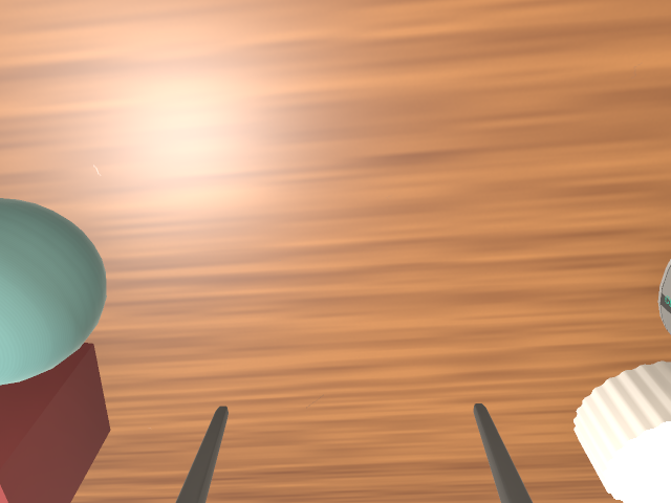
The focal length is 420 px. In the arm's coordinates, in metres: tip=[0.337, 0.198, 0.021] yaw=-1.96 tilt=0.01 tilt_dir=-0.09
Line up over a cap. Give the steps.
Cap: pixel (630, 433)
Going straight down, the gripper lands at: (348, 342)
Offset right in the image: about 0.084 m
Offset up in the image: about -0.021 m
Image right, in the arm's axes = (cos(yaw), sin(yaw)) = (cos(-1.96), sin(-1.96)) = (-0.379, -0.925)
Image up, in the arm's axes = (-sin(yaw), cos(yaw)) = (0.925, -0.379)
Move = offset right * image right + offset up * image up = 0.084 * (-0.379, -0.925) + (-0.021) * (0.925, -0.379) = (-0.051, -0.070) m
New position = tip + move = (0.337, 0.198) + (-0.051, -0.070) = (0.286, 0.128) m
Length of the move = sqrt((-0.051)^2 + (-0.070)^2) = 0.087 m
Lined up to begin with (within 0.02 m)? 0.087 >= 0.02, so no
